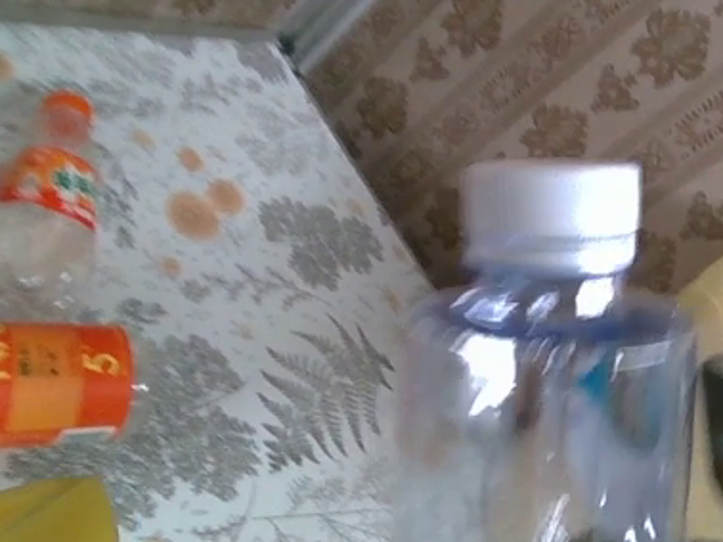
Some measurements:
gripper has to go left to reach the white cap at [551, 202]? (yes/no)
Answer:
no
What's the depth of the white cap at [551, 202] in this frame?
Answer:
roughly 0.153 m
